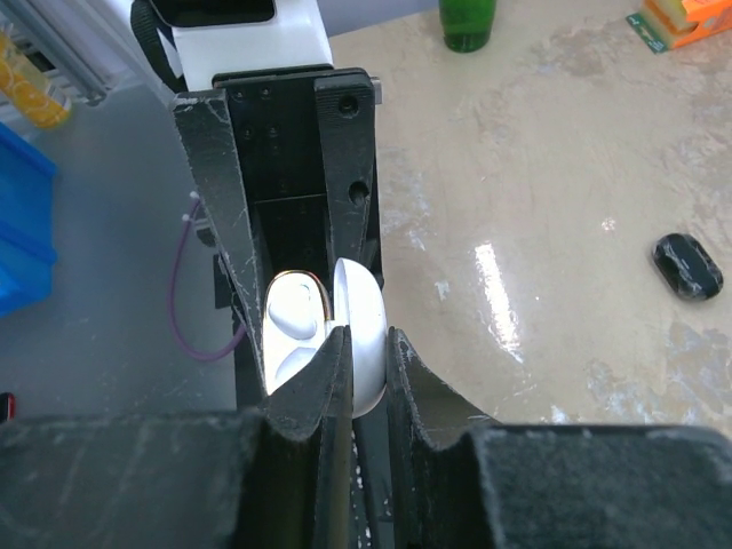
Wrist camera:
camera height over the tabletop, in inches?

Around 16.6 inches

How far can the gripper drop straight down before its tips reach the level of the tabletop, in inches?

Around 11.0 inches

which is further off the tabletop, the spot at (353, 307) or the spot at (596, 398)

The spot at (353, 307)

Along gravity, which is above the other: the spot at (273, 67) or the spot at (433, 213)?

The spot at (273, 67)

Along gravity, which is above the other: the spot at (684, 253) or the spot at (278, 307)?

The spot at (278, 307)

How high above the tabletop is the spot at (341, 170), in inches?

Around 11.2 inches

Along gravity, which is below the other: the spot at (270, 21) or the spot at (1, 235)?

The spot at (1, 235)

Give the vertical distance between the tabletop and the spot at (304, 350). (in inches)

Around 11.0 inches

